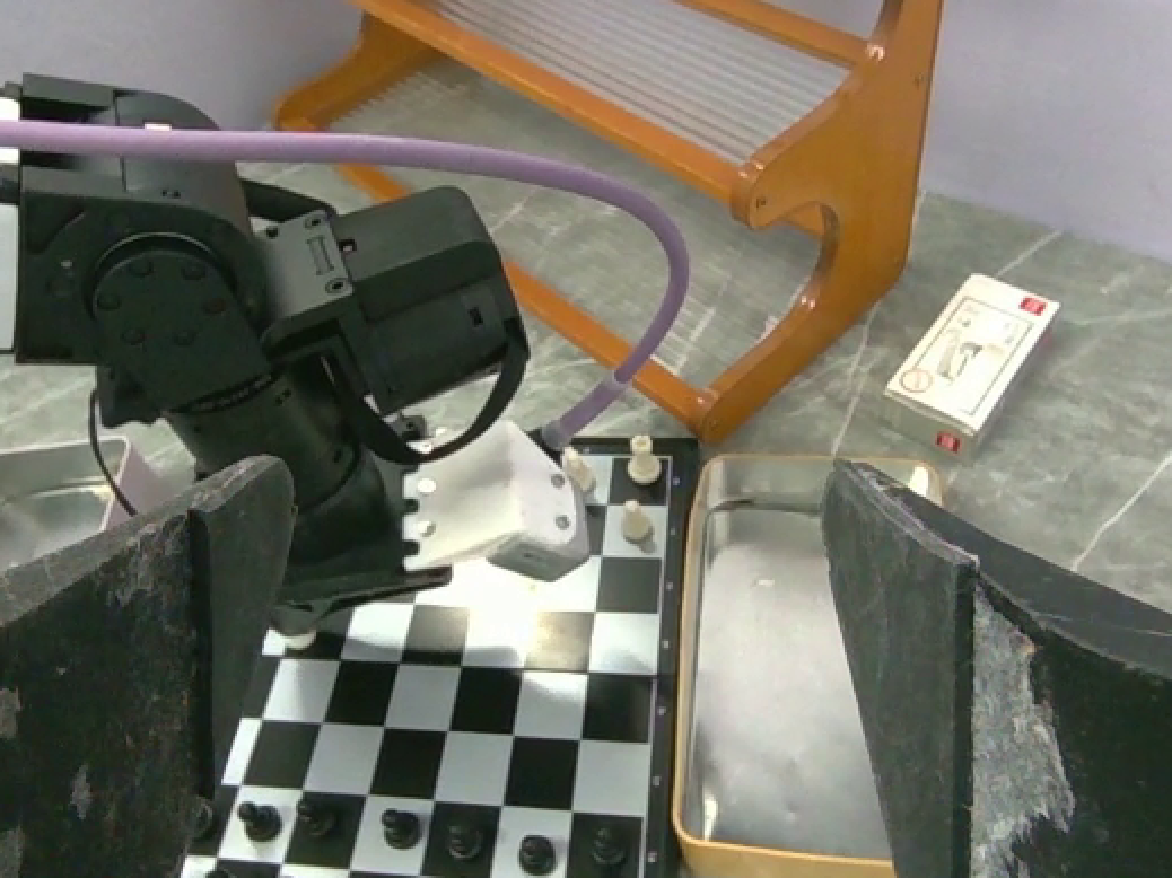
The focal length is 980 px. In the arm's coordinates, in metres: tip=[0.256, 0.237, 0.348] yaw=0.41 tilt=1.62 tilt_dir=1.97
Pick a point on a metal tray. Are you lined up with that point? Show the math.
Metal tray: at (775, 809)
Where the gripper would land if lowered straight down: below the image
Gap right in the image ≈ 0.045 m
Gap up in the image ≈ 0.063 m
Image right, in the arm's axes = (cos(yaw), sin(yaw)) = (cos(0.41), sin(0.41)) = (0.917, 0.399)
Image up, in the arm's axes = (-sin(yaw), cos(yaw)) = (-0.399, 0.917)
Move = gap right · image right + gap up · image up = 0.045 · (0.917, 0.399) + 0.063 · (-0.399, 0.917) = (0.016, 0.076) m
Target = tip + move = (0.256, 0.237) + (0.016, 0.076) = (0.272, 0.313) m
Length of the move = √(0.016² + 0.076²) = 0.078 m
Lined up (within 0.02 m)? 0.078 ≥ 0.02, so no
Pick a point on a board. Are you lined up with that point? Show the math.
Board: at (470, 707)
Where the gripper would land if lowered straight down: below the image
Gap right in the image ≈ -0.094 m
Gap up in the image ≈ 0.111 m
Image right, in the arm's axes = (cos(yaw), sin(yaw)) = (cos(0.41), sin(0.41)) = (0.917, 0.399)
Image up, in the arm's axes = (-sin(yaw), cos(yaw)) = (-0.399, 0.917)
Move = gap right · image right + gap up · image up = -0.094 · (0.917, 0.399) + 0.111 · (-0.399, 0.917) = (-0.130, 0.064) m
Target = tip + move = (0.256, 0.237) + (-0.130, 0.064) = (0.126, 0.301) m
Length of the move = √((-0.130)² + 0.064²) = 0.145 m
Lined up (within 0.02 m)? 0.145 ≥ 0.02, so no
